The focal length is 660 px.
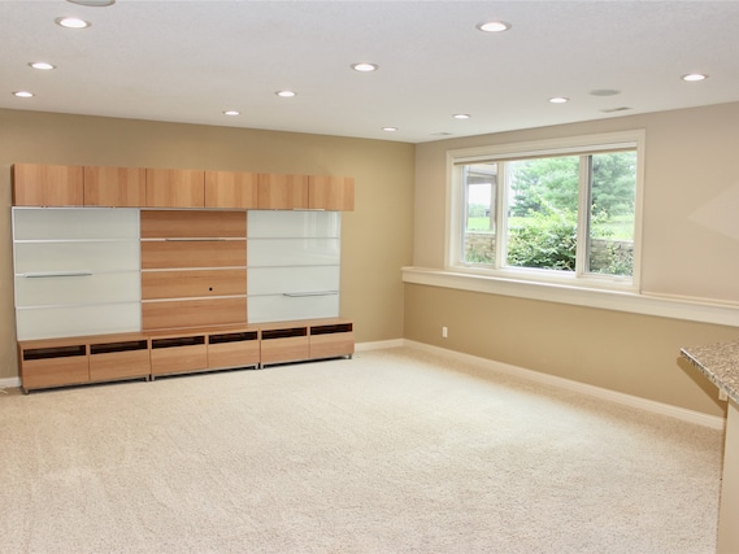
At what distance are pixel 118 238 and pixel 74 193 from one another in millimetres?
614

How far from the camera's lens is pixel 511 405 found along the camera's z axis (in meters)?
5.38

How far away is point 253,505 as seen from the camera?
351 cm

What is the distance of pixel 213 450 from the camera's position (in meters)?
4.32

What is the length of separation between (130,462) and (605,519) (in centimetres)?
278

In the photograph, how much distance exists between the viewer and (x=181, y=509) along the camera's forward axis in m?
3.47

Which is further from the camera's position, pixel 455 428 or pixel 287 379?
pixel 287 379

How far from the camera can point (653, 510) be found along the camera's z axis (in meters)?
3.47

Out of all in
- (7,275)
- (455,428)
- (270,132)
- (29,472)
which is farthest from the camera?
(270,132)

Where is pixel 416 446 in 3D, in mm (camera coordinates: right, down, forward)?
(311, 1129, 4404)

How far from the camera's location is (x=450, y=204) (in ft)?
24.1

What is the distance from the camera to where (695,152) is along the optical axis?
496cm

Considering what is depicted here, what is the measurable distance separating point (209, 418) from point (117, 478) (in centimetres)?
115

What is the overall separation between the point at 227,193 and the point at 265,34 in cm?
323

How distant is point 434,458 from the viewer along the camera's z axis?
13.8ft

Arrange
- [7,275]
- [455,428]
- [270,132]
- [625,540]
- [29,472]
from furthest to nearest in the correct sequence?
[270,132], [7,275], [455,428], [29,472], [625,540]

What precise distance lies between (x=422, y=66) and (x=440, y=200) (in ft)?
12.2

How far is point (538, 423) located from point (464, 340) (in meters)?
2.18

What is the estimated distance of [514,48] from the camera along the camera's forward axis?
3.37 m

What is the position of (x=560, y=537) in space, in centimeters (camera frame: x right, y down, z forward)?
(92, 126, 318)

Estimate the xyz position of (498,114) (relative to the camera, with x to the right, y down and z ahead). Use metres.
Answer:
(1.07, -1.35, 5.50)

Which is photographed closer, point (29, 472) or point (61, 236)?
point (29, 472)

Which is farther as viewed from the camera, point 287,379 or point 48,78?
point 287,379
